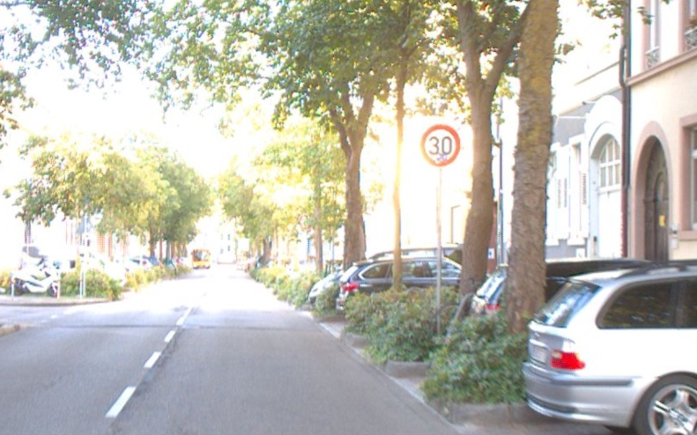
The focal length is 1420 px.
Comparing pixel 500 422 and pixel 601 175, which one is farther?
pixel 601 175

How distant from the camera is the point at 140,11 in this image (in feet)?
97.0

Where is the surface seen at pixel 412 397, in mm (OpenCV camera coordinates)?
(754, 2035, 16891)

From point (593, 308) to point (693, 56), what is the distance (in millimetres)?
16821

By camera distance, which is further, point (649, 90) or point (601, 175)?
point (601, 175)

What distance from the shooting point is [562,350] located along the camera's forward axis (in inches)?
451

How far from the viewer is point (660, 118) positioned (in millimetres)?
29616

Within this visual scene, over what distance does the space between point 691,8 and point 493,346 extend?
1572 cm

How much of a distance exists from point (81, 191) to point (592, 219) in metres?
24.8

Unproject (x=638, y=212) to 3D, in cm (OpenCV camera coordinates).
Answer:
(625, -9, 3130)

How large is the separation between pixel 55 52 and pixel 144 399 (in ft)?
53.8

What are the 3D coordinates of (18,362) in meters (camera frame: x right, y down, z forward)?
(-5.02, 2.10, 21.36)

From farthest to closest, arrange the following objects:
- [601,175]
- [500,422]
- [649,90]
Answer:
[601,175] > [649,90] > [500,422]

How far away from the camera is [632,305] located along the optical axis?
12.8 m

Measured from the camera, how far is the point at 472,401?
13722mm

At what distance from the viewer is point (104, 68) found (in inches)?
1187

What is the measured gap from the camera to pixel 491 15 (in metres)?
20.3

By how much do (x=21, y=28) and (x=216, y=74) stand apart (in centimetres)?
884

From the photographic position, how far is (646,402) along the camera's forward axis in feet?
37.1

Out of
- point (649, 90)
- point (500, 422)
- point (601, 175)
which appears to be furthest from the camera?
point (601, 175)

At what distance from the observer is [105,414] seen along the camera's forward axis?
46.5 feet

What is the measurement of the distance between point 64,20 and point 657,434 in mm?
20920
